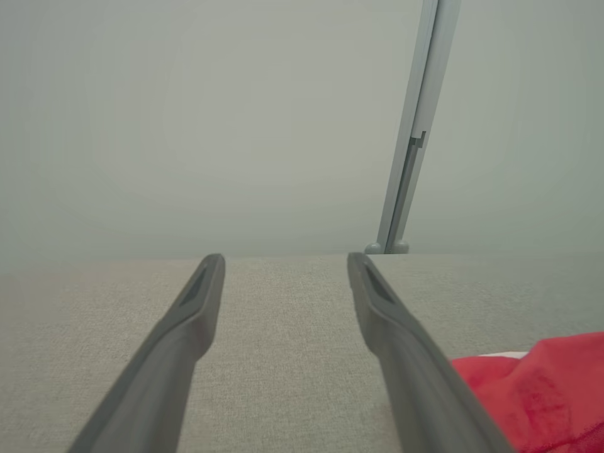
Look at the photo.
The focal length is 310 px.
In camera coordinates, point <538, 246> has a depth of 88 cm.
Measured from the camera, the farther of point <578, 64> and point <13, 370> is point <578, 64>.
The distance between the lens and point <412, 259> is 45 cm.
